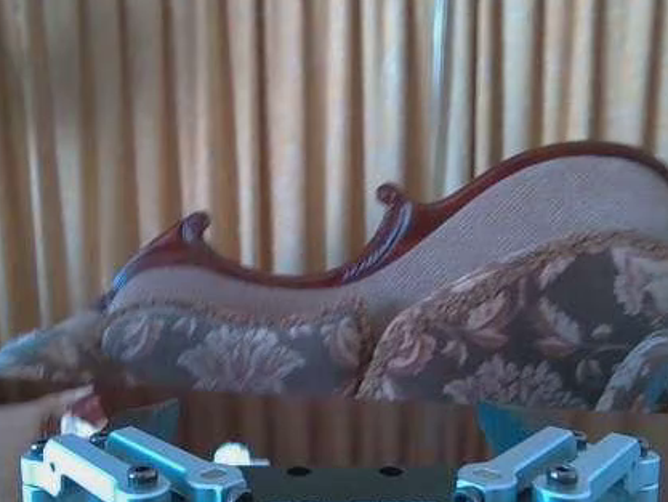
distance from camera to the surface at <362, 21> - 2.22 metres
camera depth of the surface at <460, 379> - 1.44 metres
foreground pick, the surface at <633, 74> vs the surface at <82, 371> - The surface at <82, 371>
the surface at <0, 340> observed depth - 2.52 metres
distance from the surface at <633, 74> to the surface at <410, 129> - 0.76 metres
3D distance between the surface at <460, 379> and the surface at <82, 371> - 0.91 metres
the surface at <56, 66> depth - 2.37 metres
